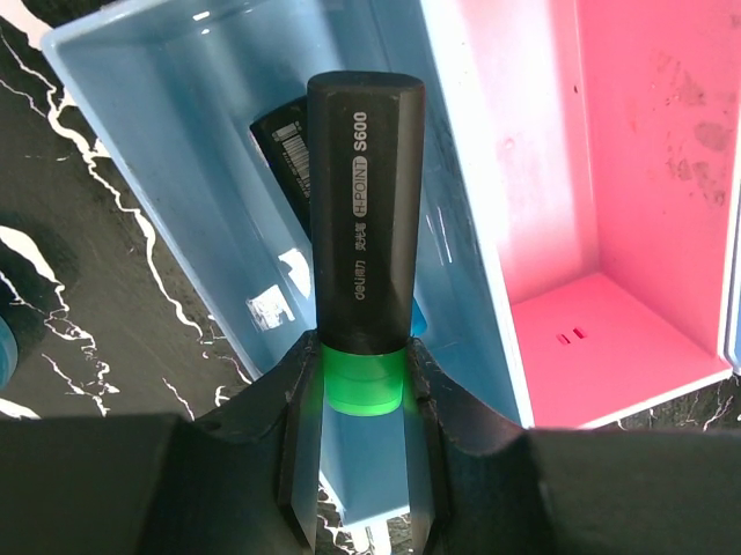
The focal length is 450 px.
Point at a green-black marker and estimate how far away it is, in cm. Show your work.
Pixel: (364, 219)
Endpoints: (313, 243), (416, 243)
Apparent size = 416 - 313 = 103 px
Physical size ≈ 2.6 cm
Distance = focal length * physical size / apparent size = 450 * 2.6 / 103 = 11.4 cm
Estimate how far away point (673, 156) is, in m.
0.143
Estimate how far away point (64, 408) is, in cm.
20.4
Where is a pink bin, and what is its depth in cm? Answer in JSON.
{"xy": [602, 174], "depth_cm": 18.6}
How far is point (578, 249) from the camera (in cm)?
21.0
